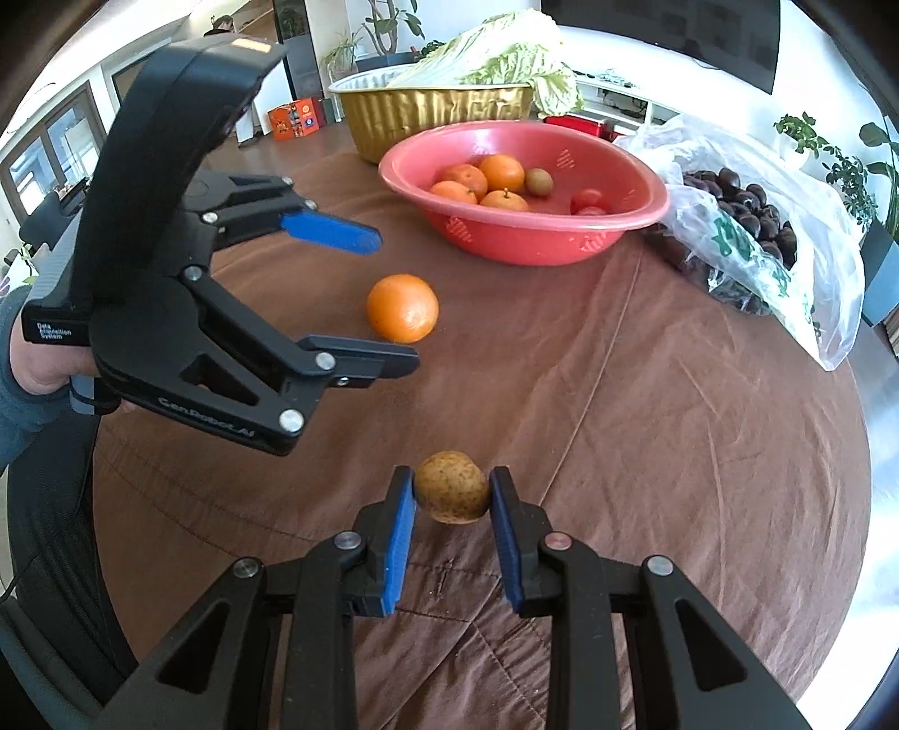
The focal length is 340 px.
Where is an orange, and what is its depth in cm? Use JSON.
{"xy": [400, 308], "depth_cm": 15.6}
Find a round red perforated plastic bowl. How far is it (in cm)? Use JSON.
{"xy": [588, 165], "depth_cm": 22.4}
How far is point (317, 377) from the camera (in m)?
0.109
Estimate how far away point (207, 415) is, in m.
0.083
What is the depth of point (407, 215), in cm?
24.6
